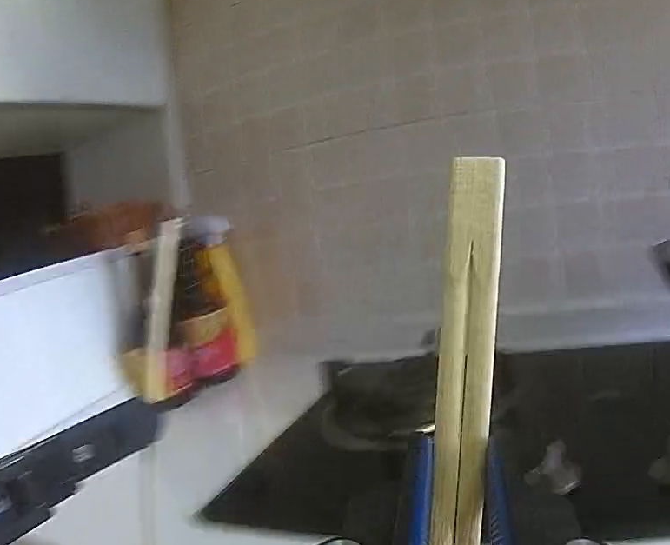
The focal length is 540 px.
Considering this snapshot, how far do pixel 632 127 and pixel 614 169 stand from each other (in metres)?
0.07

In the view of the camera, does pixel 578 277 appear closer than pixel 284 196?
Yes

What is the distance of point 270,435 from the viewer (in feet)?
2.02

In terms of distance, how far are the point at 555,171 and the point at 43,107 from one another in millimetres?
805

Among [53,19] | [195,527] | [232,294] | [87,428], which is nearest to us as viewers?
[87,428]

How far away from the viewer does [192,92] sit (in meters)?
0.97

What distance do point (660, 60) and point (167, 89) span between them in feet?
2.82

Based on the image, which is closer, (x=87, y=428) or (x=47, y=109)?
(x=87, y=428)

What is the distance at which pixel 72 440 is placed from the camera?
157 millimetres

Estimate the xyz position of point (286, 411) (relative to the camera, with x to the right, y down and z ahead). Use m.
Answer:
(-0.067, 0.177, 0.679)

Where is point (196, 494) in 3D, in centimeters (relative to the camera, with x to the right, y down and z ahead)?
(-14.9, 21.6, 49.8)

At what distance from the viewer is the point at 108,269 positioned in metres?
0.82

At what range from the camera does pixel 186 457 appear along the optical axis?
59.3 cm

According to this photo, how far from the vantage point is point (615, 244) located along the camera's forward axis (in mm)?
709

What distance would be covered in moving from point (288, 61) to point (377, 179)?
268 millimetres

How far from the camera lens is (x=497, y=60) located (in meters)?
0.73

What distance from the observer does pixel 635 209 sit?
0.69m

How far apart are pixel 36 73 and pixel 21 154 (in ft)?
1.20

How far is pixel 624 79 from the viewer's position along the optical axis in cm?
66.1

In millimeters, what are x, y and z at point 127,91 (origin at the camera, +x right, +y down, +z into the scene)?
(-386, -323, 878)

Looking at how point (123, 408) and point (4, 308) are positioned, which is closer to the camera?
point (123, 408)

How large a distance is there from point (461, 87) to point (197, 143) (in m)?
0.50

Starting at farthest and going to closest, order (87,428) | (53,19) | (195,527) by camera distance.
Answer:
(53,19) → (195,527) → (87,428)
